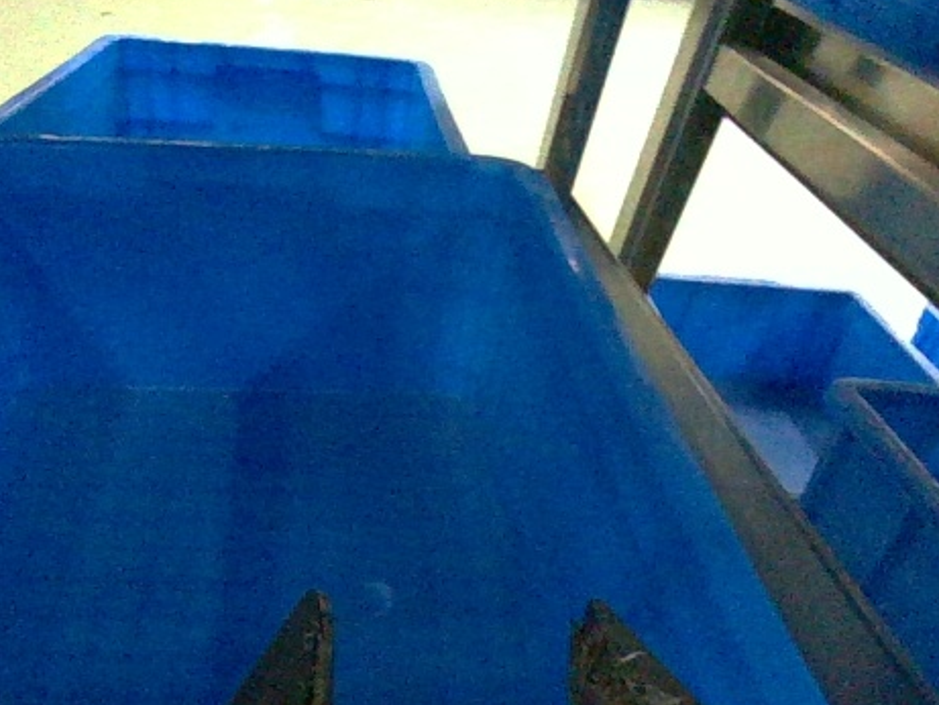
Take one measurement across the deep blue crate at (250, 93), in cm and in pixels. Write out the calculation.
True size ≈ 34.1 cm
Edges: (33, 84), (444, 102)
Size in the image = √((444 - 33)² + (102 - 84)²) = 411 px
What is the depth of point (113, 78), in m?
0.795
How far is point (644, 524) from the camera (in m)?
0.270
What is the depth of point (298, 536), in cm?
45.6
